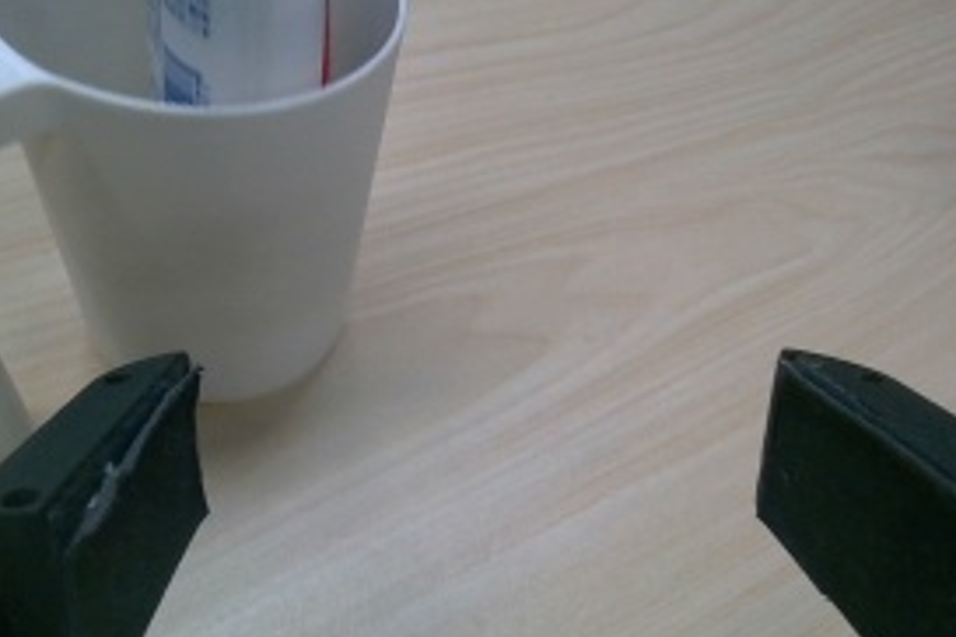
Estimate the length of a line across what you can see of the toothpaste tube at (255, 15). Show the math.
Physical size: about 2.9 cm
Edge pixels: (152, 15), (323, 15)
Size in pixels = 323 - 152 = 171 px
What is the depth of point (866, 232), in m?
0.278
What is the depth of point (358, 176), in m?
0.153
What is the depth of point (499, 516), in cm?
19.3
